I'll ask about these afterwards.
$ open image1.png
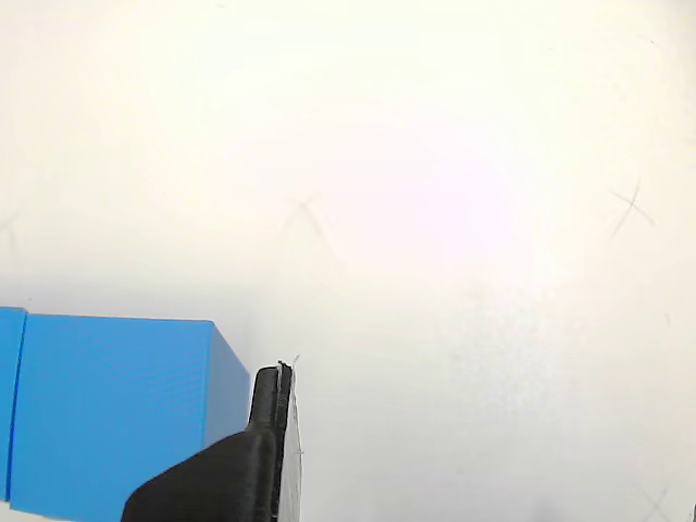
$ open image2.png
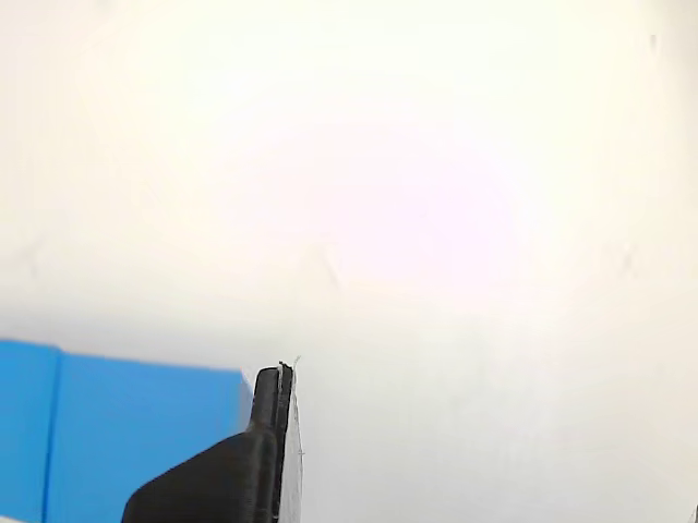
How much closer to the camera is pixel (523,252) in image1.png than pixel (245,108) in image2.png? 3.5 cm.
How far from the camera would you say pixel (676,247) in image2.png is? 24.0 cm.
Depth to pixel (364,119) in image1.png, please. 24.3 cm.
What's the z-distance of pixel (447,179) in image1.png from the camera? 23.4 cm.
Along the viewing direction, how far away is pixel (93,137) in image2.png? 25.8 cm.
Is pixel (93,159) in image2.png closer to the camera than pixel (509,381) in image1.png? No.
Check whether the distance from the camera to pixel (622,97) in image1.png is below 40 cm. Yes.
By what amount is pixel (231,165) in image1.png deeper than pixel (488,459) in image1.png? 3.6 cm.
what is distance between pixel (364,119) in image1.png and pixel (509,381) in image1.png 9.7 cm.
